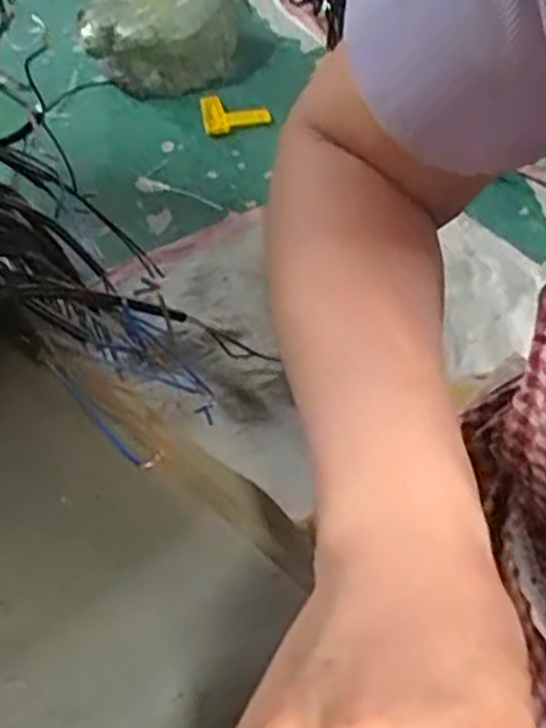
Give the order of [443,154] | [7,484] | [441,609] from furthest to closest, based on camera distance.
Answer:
[7,484] → [443,154] → [441,609]

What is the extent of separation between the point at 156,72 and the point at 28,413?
1433 mm

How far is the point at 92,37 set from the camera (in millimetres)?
1617

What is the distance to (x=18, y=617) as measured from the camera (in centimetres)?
27.6

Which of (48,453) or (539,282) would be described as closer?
(48,453)

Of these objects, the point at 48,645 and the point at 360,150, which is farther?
the point at 360,150

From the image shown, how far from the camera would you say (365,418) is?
0.247 m

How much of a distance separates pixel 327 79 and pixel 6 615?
24.0 cm

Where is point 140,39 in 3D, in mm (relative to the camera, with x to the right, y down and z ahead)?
(-276, -676, 1636)

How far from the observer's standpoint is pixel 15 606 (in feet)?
0.916

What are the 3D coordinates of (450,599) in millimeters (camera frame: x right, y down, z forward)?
(44, 59, 197)

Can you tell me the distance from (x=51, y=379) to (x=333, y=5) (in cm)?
169.8

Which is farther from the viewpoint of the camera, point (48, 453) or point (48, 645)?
point (48, 453)

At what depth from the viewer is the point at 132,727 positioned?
0.825ft

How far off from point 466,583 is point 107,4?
1668 millimetres

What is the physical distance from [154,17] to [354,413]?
1550 millimetres

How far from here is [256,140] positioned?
1.656m

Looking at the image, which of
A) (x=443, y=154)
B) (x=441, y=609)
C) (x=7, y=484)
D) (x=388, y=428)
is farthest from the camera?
(x=7, y=484)

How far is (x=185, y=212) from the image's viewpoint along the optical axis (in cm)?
153.7

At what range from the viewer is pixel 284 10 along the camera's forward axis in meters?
1.875

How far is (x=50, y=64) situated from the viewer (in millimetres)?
1755

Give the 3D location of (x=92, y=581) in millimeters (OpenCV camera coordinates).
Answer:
(-64, 77, 279)

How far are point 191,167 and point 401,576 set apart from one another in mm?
1487
